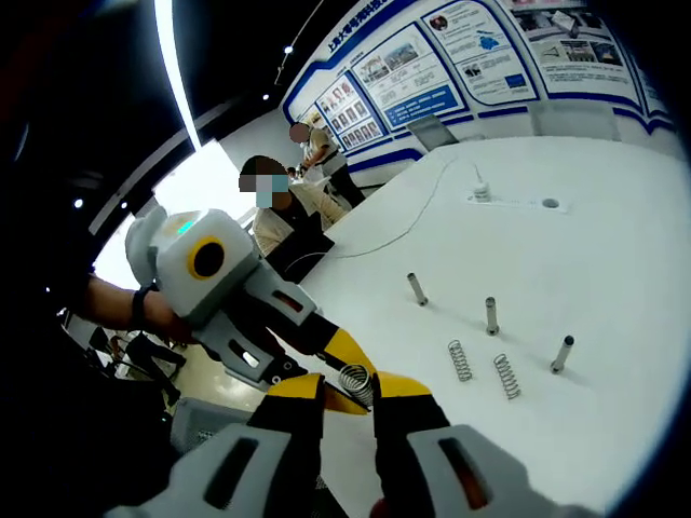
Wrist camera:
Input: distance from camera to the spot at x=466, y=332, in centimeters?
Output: It's 25.6 centimeters away.
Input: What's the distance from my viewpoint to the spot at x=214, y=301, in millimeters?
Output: Roughly 136 millimeters.
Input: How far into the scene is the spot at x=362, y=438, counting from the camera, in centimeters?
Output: 21.3 centimeters from the camera.
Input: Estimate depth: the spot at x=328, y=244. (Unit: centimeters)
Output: It's 69.2 centimeters away.
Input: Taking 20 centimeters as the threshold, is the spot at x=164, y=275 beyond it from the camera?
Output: No
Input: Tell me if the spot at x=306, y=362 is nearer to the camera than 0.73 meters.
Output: Yes
